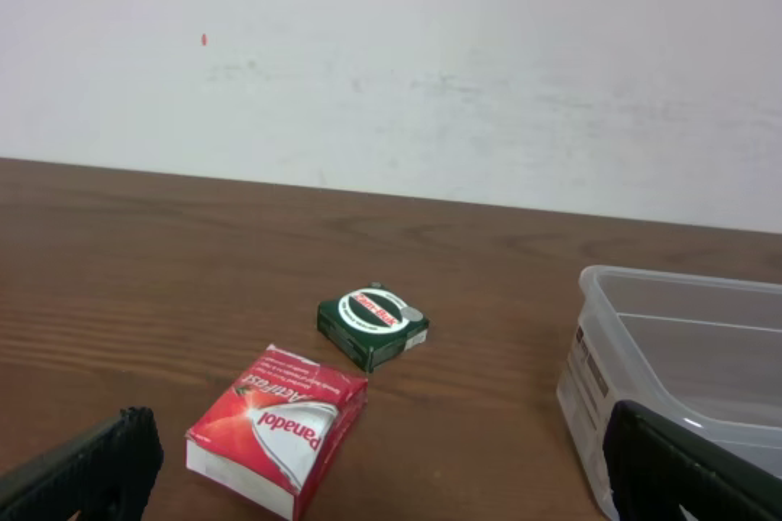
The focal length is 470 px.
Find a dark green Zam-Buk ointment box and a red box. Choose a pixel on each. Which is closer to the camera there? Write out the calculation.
Dark green Zam-Buk ointment box: at (370, 323), depth: about 34.8 cm
Red box: at (267, 436), depth: about 24.6 cm
Depths: 24.6 < 34.8
Answer: red box
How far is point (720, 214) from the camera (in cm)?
62.5
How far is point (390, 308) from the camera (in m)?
0.36
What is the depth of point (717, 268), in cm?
53.5
